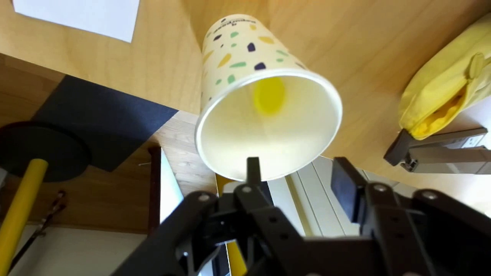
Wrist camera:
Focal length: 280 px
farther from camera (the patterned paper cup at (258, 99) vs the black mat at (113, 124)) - the black mat
